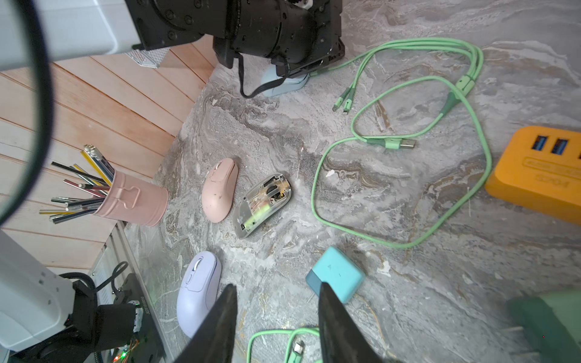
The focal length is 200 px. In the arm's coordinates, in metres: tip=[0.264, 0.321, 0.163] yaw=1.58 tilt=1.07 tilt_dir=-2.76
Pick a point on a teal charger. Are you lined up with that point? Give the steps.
Teal charger: at (333, 270)
Spot straight below the gripper: (361, 295)
Offset right in the image ≈ -0.016 m
Offset up in the image ≈ 0.020 m
Image right, in the arm's axes = (cos(yaw), sin(yaw)) = (cos(1.58), sin(1.58)) = (-0.009, 1.000)
Image up, in the arm's axes = (-sin(yaw), cos(yaw)) = (-1.000, -0.009)
Move = offset right × image right + offset up × image up = -0.016 × (-0.009, 1.000) + 0.020 × (-1.000, -0.009) = (-0.020, -0.016) m
Target = tip + move = (0.264, 0.321) + (-0.020, -0.016) = (0.244, 0.305) m
Length of the move = √((-0.020)² + (-0.016)²) = 0.026 m
Lined up (within 0.02 m)? 0.026 ≥ 0.02, so no
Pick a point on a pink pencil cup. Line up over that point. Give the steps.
Pink pencil cup: at (136, 201)
Spot straight below the gripper: (361, 295)
Offset right in the image ≈ -0.408 m
Offset up in the image ≈ 0.158 m
Image right, in the arm's axes = (cos(yaw), sin(yaw)) = (cos(1.58), sin(1.58)) = (-0.009, 1.000)
Image up, in the arm's axes = (-sin(yaw), cos(yaw)) = (-1.000, -0.009)
Move = offset right × image right + offset up × image up = -0.408 × (-0.009, 1.000) + 0.158 × (-1.000, -0.009) = (-0.154, -0.409) m
Target = tip + move = (0.264, 0.321) + (-0.154, -0.409) = (0.110, -0.088) m
Length of the move = √((-0.154)² + (-0.409)²) = 0.437 m
Lined up before moving (within 0.02 m)? 0.437 ≥ 0.02, so no
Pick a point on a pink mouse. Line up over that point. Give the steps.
Pink mouse: at (221, 182)
Spot straight below the gripper: (361, 295)
Offset right in the image ≈ -0.192 m
Offset up in the image ≈ 0.156 m
Image right, in the arm's axes = (cos(yaw), sin(yaw)) = (cos(1.58), sin(1.58)) = (-0.009, 1.000)
Image up, in the arm's axes = (-sin(yaw), cos(yaw)) = (-1.000, -0.009)
Move = offset right × image right + offset up × image up = -0.192 × (-0.009, 1.000) + 0.156 × (-1.000, -0.009) = (-0.154, -0.193) m
Target = tip + move = (0.264, 0.321) + (-0.154, -0.193) = (0.110, 0.128) m
Length of the move = √((-0.154)² + (-0.193)²) = 0.247 m
Lined up before moving (within 0.02 m)? 0.247 ≥ 0.02, so no
